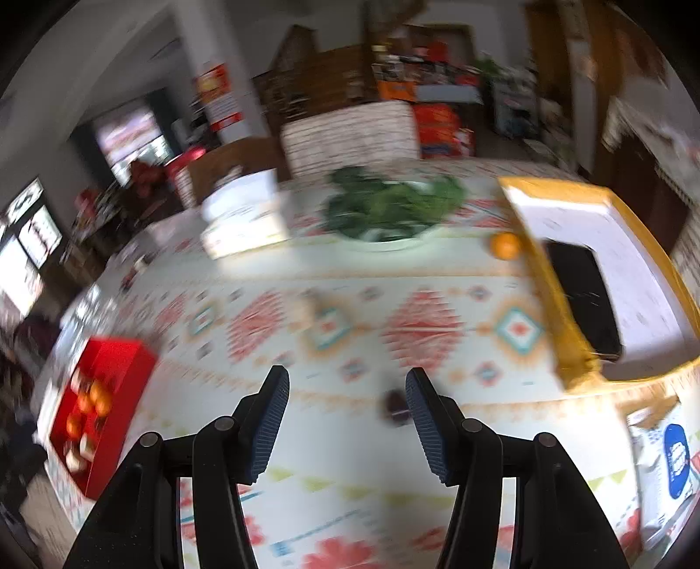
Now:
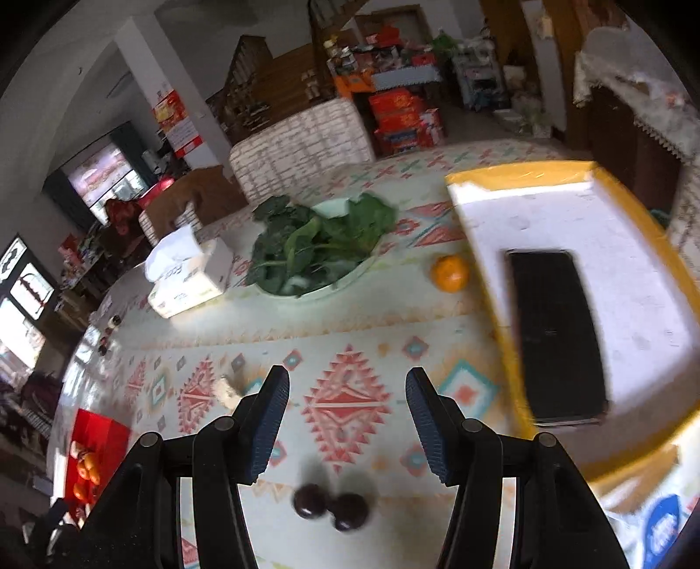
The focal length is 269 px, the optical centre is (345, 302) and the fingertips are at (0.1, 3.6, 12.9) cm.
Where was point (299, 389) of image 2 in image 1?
[376, 318]
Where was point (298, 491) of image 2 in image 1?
[381, 399]
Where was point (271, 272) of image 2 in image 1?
[353, 222]
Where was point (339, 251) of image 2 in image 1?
[418, 214]
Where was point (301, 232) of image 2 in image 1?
[387, 192]
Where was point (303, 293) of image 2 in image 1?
[384, 240]
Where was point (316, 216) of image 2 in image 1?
[401, 184]
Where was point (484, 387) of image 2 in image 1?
[533, 326]
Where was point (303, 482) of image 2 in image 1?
[387, 389]
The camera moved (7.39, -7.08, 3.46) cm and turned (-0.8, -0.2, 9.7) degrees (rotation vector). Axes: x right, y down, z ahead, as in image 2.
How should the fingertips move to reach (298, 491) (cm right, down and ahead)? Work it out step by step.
In image 1: (381, 399)
Lens distortion: too large to triangulate
Depth by eye ≈ 14.5 cm
Right of the camera ≈ -3.2 cm
Down from the camera ≈ 12.7 cm
From the fingertips = (right, down, depth) - fingertips = (-3.2, 12.7, 14.5) - (0.1, 3.6, 12.9) = (-3.3, 9.1, 1.6) cm
If I closed now, would that point be between the fingertips? no
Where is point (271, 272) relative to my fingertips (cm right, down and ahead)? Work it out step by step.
In image 1: (353, 222)
Lens distortion: small
Without the rotation = (353, 222) rotated by (0.8, 0.2, -9.7) degrees = (340, 218)
Parallax in x = 340 - 271 = 69 px
Pixels from centre = 340 - 345 = -5 px
Depth = (focal length · move right - pixels from centre · move ahead) / parallax = (269 · 7.39 - (-5) · 3.46) / 69 = (1987.91 - (-17.3)) / 69 = 2005.21 / 69 = 29.1 cm
Right of the camera ≈ -8.4 cm
Down from the camera ≈ -3.3 cm
From the fingertips = (right, down, depth) - fingertips = (-8.4, -3.3, 29.1) - (0.1, 3.6, 12.9) = (-8.5, -6.9, 16.2) cm
If I closed now, would that point be between the fingertips? no
